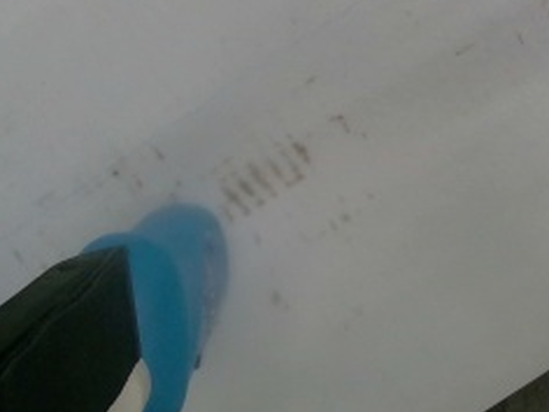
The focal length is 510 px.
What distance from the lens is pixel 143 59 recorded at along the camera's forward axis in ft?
1.118

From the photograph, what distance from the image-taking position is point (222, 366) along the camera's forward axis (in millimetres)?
361

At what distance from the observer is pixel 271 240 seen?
1.154 feet

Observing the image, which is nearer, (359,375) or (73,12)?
(73,12)

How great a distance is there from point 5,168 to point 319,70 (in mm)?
217

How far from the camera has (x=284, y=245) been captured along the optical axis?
0.352 m

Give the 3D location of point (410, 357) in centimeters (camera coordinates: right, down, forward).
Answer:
(10.0, 11.1, 36.0)

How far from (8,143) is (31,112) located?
0.025m

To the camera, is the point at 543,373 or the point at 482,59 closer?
the point at 482,59

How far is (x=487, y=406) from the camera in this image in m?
0.364

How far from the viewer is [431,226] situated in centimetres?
35.0

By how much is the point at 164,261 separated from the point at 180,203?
0.480 feet

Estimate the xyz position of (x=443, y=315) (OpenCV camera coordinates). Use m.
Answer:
(0.123, 0.080, 0.357)

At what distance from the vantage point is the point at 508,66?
33.9cm

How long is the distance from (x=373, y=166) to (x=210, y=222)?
11.8 centimetres

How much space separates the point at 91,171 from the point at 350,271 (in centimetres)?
18.8

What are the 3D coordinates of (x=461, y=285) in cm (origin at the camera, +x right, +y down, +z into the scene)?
(13.6, 5.7, 35.4)

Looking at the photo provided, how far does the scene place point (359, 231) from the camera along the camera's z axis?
35.1cm

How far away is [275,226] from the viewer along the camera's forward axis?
1.151 ft

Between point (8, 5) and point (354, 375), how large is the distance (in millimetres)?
338
